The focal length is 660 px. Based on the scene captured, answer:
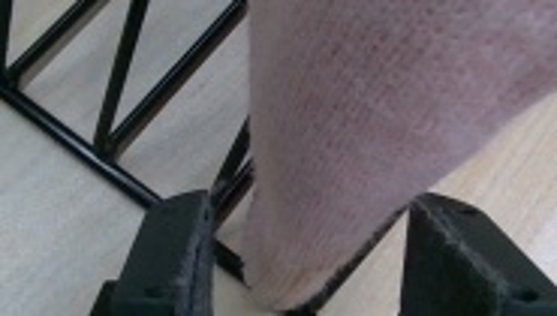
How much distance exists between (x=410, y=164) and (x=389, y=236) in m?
0.087

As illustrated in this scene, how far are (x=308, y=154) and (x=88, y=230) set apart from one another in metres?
0.087

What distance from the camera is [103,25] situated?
178mm

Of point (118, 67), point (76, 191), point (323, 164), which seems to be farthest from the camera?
point (76, 191)

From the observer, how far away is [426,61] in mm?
71

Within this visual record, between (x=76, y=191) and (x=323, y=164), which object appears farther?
(x=76, y=191)

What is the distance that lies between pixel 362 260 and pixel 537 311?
0.094 metres

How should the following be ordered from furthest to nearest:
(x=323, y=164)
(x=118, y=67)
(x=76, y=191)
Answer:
1. (x=76, y=191)
2. (x=118, y=67)
3. (x=323, y=164)

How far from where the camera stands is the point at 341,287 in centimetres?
16.2

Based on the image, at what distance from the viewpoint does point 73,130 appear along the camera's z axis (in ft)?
0.545

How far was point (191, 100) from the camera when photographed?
0.571 ft

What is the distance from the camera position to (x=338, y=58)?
0.077 m

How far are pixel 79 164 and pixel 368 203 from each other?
9.4cm

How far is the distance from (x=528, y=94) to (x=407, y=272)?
0.142 feet

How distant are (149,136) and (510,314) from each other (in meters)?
0.115

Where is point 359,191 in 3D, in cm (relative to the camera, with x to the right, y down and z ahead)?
(1.1, 0.5, 9.1)

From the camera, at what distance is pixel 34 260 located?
154 mm

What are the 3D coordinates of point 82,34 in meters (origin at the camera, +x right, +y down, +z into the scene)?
(-0.053, -0.033, 0.177)

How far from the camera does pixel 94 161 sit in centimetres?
16.1

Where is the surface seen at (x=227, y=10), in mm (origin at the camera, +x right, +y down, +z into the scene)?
(-14, -40, 182)

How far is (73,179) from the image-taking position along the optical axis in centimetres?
16.2

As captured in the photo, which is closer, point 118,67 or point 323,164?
point 323,164
